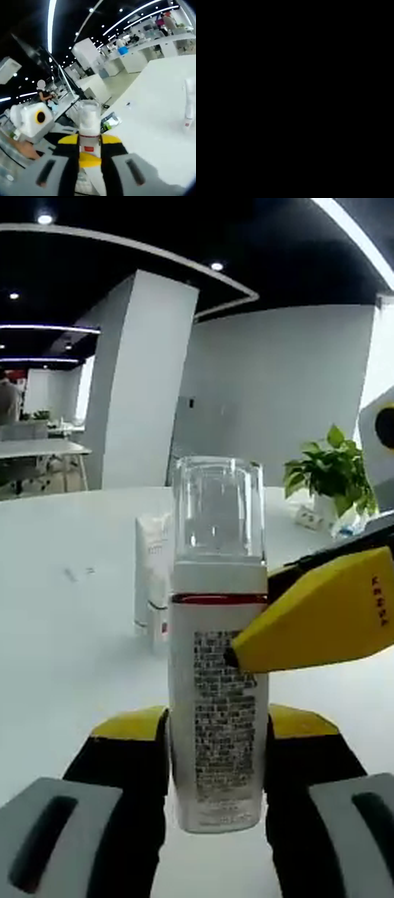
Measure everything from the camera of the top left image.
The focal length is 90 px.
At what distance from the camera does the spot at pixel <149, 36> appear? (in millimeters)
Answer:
Approx. 3227 millimeters.
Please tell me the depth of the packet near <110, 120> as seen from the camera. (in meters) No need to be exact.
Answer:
Approx. 0.47 meters.
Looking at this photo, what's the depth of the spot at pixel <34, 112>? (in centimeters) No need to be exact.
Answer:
Approx. 12 centimeters.
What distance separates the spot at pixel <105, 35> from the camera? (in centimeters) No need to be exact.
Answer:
Approx. 465 centimeters.
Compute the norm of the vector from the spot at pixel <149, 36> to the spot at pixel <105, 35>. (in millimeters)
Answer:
Approx. 2911 millimeters.
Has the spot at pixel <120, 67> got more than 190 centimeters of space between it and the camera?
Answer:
Yes.
